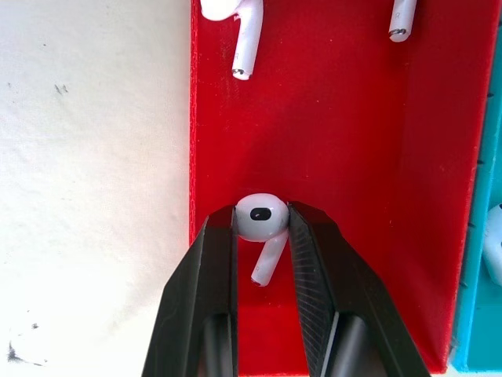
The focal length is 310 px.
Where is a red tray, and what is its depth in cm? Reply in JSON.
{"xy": [329, 157], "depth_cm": 11.2}
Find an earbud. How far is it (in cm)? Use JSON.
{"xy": [260, 220], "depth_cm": 9.4}
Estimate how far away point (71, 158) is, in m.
0.111
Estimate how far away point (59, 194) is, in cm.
11.3
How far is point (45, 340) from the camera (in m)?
0.121
